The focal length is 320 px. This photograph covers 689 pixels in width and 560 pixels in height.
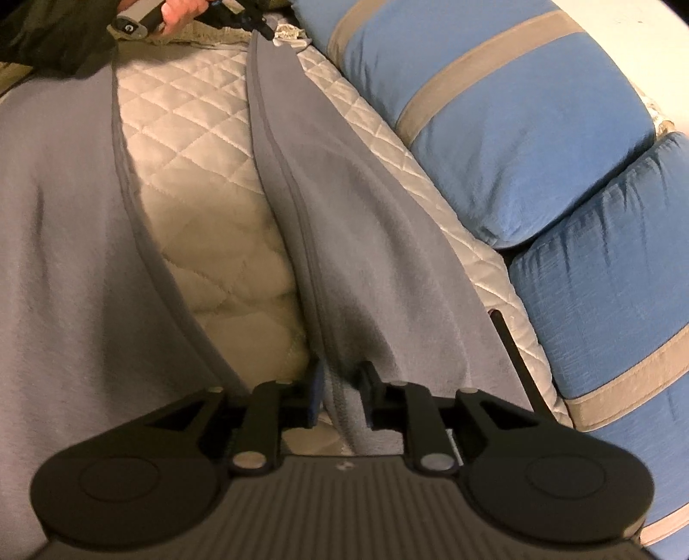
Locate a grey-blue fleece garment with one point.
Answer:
[344,241]

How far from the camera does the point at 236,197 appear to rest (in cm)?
20.4

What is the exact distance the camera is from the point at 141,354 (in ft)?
0.38

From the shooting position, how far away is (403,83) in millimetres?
348

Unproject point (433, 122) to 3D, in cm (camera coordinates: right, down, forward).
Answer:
(11.1, -20.6, 33.9)

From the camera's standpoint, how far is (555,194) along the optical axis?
0.912ft

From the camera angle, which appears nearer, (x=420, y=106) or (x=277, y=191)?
(x=277, y=191)

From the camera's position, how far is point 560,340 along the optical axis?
27.5 cm

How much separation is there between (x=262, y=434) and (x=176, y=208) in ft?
0.54

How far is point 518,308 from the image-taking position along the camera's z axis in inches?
11.77

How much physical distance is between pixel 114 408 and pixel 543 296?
0.36 m

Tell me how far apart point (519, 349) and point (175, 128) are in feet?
1.20

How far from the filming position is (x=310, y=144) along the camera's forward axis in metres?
0.22

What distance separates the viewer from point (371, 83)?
0.39m

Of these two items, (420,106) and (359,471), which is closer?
(359,471)

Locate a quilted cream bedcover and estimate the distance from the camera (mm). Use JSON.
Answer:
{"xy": [189, 181], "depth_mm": 192}

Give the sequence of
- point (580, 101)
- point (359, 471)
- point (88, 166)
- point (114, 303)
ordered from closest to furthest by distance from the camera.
point (359, 471)
point (114, 303)
point (88, 166)
point (580, 101)

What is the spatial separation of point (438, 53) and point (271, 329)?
382 mm

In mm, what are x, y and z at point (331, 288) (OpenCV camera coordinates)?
(-5, -2, 158)
